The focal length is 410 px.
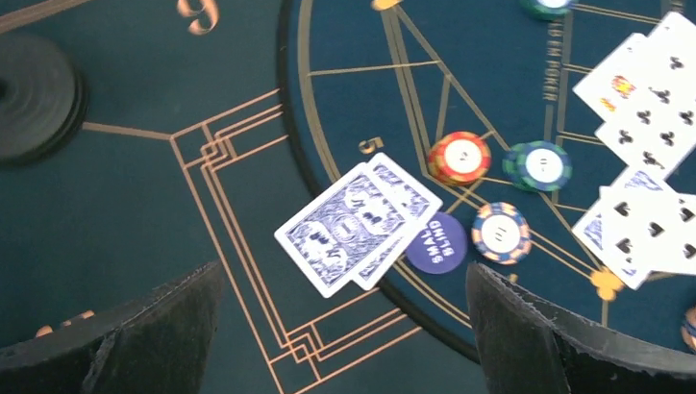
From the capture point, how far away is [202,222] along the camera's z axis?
31.7 cm

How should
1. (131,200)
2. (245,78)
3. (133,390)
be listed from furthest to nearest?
(245,78) → (131,200) → (133,390)

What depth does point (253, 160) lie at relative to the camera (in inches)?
12.93

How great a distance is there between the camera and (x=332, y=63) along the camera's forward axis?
1.134ft

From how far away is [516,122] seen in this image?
0.33 metres

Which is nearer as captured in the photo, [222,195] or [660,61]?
[222,195]

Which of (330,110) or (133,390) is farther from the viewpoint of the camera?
(330,110)

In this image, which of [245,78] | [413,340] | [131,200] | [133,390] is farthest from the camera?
[245,78]

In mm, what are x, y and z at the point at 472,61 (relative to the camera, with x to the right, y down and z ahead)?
(106, -115, 347)

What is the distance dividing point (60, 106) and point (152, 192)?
97mm

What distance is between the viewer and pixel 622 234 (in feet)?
1.02

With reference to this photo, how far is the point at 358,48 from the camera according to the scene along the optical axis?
1.145 feet

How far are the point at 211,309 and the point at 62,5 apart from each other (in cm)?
35.8

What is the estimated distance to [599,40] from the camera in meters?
0.35

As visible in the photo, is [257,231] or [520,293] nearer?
[520,293]

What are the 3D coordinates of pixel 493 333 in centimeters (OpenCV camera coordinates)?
(4.2, 3.9, 11.5)

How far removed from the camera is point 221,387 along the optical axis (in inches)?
11.43

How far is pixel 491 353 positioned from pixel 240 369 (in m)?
0.23

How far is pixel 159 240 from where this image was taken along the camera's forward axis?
12.37 inches

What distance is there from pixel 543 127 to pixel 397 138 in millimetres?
122

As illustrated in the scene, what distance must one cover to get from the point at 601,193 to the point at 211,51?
0.34m

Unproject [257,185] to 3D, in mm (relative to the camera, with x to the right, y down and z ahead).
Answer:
(-70, -8, 324)

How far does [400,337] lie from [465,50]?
0.24 metres
